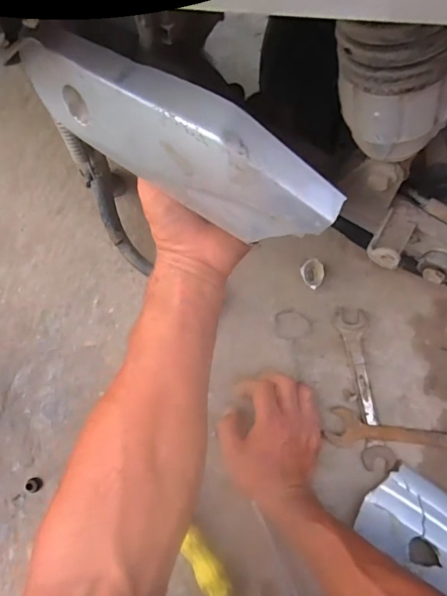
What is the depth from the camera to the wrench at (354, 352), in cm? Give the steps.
Opposite edges: (349, 309), (386, 472)
Physical size across the view ≈ 20.0 cm
Apparent size = sqrt((386 - 349)^2 + (472 - 309)^2) = 167 px
Focal length ≈ 440 px
Distance from the camera = focal length * physical size / apparent size = 440 * 20.0 / 167 = 52.7 cm
